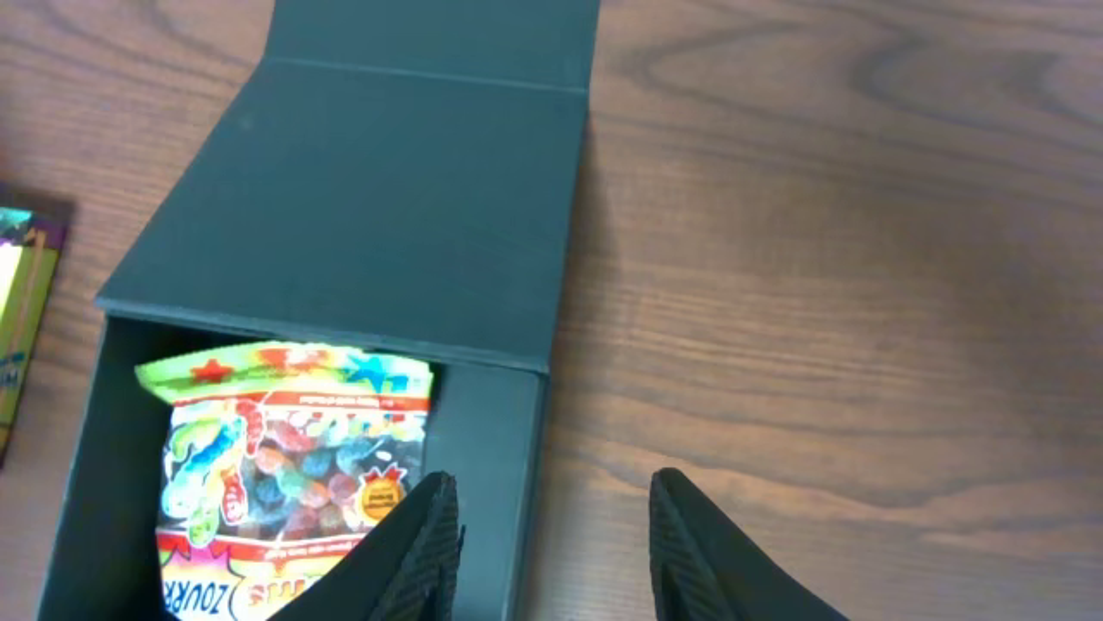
I'd like to know the width of the lid at (357, 226). (in m) Round it.
Answer: 0.20
Can you measure the lid at (357, 226) to the green Pretz box at (31, 235) in m? Round it.
Answer: 0.20
Say which is more distant from the camera: the lid at (357, 226) or the green Pretz box at (31, 235).
Answer: green Pretz box
